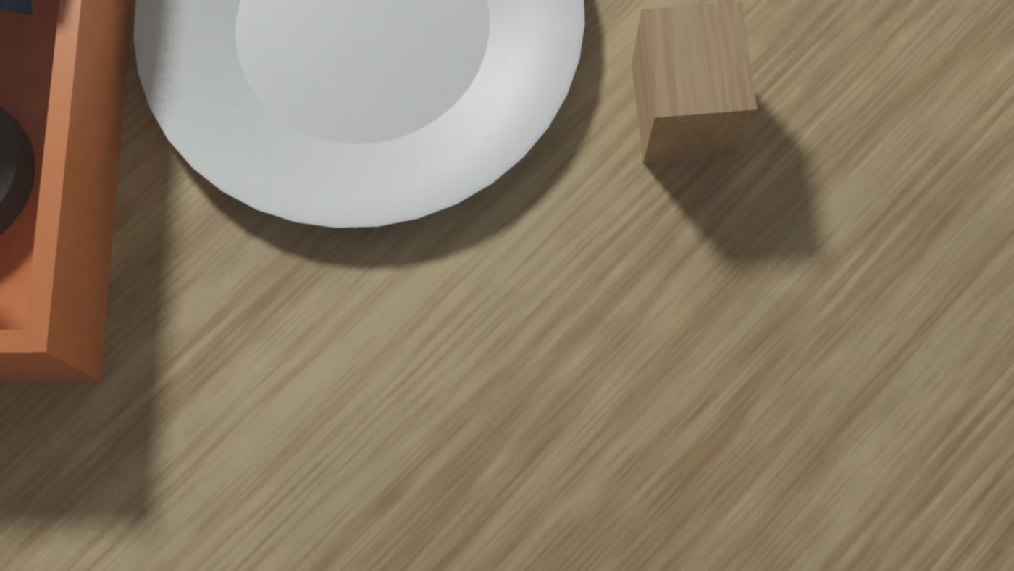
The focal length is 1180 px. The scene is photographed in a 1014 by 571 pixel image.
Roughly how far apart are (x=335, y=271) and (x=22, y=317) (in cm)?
17.6

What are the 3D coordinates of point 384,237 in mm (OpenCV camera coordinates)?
(-69, -27, 666)

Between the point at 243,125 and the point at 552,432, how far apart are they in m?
0.248

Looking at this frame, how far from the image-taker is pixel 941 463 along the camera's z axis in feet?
2.058

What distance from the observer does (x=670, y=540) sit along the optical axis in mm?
619

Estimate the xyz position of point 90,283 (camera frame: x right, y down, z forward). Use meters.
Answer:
(-0.225, -0.001, 0.635)

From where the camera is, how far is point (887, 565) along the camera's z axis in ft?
2.014

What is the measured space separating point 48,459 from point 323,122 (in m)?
0.240

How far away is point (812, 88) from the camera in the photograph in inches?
26.97

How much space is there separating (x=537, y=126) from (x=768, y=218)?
14.0 centimetres

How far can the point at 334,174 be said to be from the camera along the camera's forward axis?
666 millimetres

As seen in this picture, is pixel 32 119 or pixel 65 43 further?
pixel 32 119

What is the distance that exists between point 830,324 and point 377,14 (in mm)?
317

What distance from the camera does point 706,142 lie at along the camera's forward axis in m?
0.651

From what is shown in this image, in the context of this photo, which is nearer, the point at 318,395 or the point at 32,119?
the point at 318,395

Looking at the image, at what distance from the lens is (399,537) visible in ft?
2.043

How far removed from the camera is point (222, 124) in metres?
0.673

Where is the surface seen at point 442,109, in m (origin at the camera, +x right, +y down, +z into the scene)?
(-0.038, -0.102, 0.682)

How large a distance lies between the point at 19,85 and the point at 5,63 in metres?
0.017

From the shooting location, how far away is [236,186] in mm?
657
